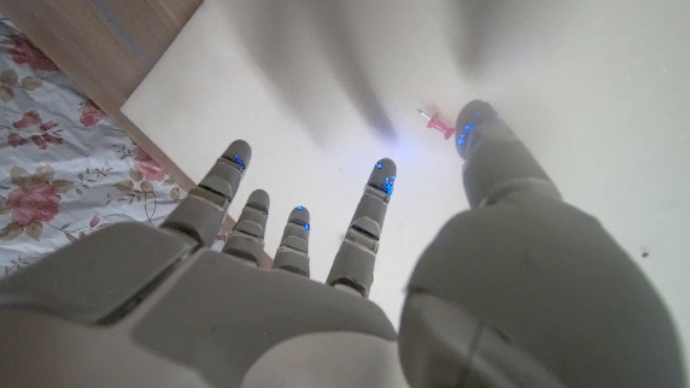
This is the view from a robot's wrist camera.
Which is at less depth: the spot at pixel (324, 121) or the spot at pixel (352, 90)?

the spot at pixel (352, 90)

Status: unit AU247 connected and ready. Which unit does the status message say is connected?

AU247

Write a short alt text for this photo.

A grey robotic hand with blue glints on its fingertips reaches over a white surface.

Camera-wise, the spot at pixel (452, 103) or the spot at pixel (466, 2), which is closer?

The nearer one is the spot at pixel (466, 2).

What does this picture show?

A grey robotic hand is held over a pale surface with a push pin near its thumb, and floral fabric lies off to the left.

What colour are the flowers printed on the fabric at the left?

Pinkish red

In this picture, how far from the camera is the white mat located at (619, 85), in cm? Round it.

Around 14cm.

